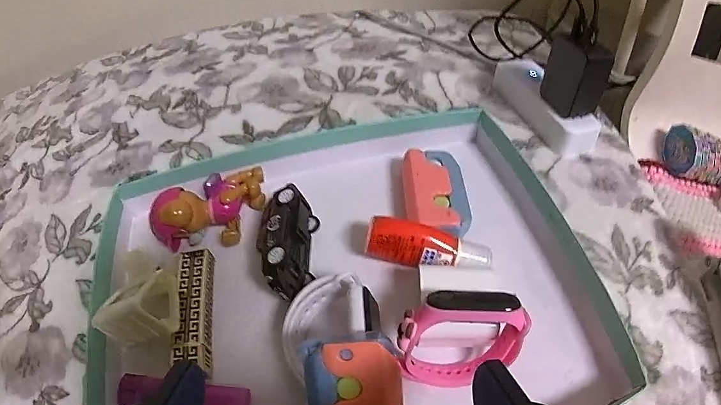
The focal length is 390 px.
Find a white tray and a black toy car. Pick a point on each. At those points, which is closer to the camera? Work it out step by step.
White tray: pixel (577, 363), depth ≈ 19.1 cm
Black toy car: pixel (289, 222), depth ≈ 22.6 cm
Depths: 19.1 < 22.6
Closer to the camera: white tray
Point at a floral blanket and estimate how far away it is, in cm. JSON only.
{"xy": [125, 118], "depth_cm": 35.9}
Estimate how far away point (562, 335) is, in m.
0.202
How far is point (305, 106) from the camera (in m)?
0.330
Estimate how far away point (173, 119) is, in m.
0.330
